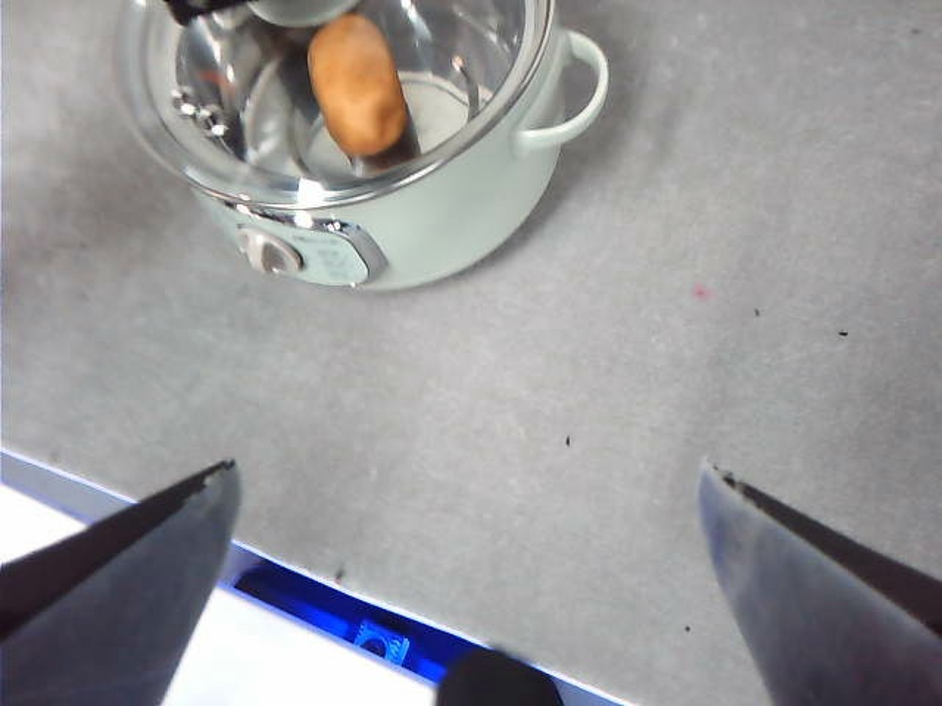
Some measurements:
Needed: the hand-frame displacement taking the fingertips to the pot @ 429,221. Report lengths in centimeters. 3.0 centimetres left, 0.5 centimetres up and 26.2 centimetres forward, relative to the hand.
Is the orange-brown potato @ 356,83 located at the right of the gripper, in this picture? No.
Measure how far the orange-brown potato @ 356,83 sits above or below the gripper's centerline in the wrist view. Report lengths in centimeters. It's 7.8 centimetres up.
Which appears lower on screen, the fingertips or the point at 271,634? In the picture, the point at 271,634 appears lower than the fingertips.
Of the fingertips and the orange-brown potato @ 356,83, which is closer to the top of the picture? The orange-brown potato @ 356,83 is nearer the top of the picture than the fingertips.
